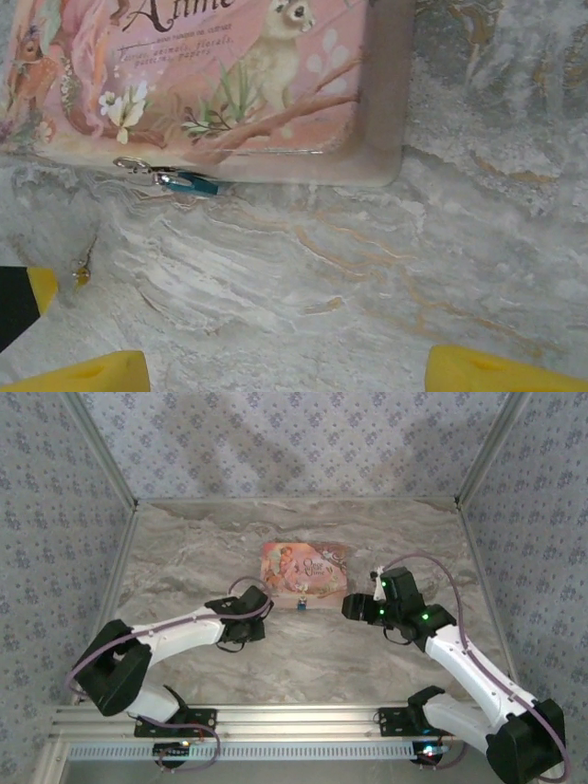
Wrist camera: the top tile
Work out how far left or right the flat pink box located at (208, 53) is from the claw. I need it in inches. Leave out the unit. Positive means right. -1.4
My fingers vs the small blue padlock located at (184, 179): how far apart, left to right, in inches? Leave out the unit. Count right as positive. -2.3
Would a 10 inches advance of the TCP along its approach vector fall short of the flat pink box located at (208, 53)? No.
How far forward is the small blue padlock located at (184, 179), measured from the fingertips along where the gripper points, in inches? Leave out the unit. 5.9
